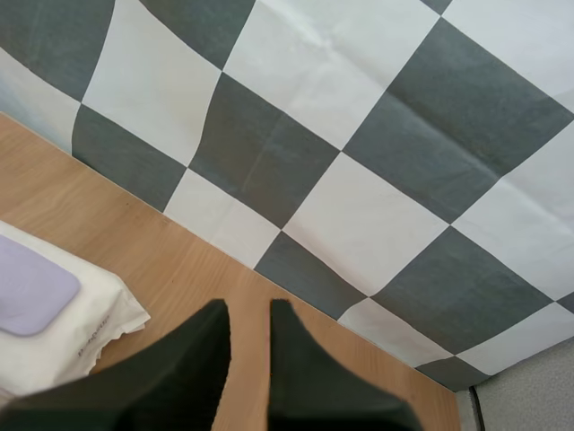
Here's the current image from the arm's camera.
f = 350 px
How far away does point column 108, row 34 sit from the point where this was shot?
40.5 centimetres
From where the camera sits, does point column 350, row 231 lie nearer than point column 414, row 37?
Nope
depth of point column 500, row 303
44.5 centimetres
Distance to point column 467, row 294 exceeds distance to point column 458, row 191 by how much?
6.2 centimetres
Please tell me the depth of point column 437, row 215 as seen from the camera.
40.7 centimetres
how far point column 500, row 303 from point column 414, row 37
34.2 centimetres
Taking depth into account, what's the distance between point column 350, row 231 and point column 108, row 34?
37.5 centimetres
